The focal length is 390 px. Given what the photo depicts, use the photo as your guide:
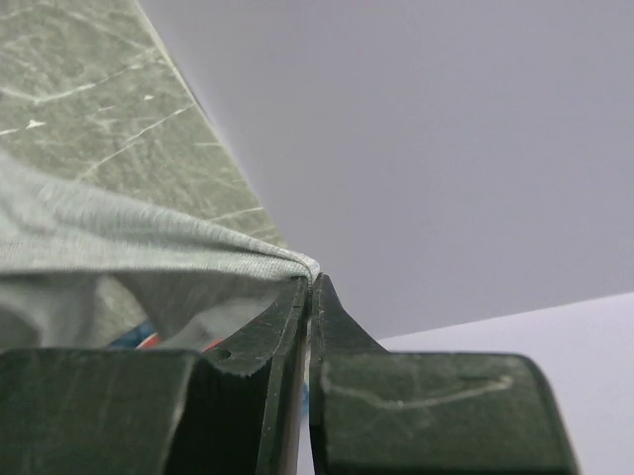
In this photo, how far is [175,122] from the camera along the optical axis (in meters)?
0.703

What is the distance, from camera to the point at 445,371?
32 millimetres

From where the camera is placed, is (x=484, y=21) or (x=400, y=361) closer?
(x=400, y=361)

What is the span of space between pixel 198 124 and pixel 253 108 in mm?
114

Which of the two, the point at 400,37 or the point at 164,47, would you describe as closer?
the point at 400,37

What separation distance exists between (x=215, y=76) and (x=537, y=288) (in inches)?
26.27

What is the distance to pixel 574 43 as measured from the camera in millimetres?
447

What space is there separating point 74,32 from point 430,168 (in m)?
0.606

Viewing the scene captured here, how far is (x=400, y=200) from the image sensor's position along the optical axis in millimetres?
653

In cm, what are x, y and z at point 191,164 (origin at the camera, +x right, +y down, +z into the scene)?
(-23.9, -12.7, 69.9)

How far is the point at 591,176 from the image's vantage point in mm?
500

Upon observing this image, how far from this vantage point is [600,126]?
1.545ft

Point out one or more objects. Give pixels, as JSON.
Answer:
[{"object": "grey garment", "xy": [149, 247]}]

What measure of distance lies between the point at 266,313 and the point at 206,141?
70.3cm

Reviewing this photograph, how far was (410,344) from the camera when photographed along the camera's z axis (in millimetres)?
747

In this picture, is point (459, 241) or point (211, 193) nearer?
point (459, 241)

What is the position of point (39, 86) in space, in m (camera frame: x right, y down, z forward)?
(-0.407, -0.213, 0.550)

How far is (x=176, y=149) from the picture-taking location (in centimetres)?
68.6
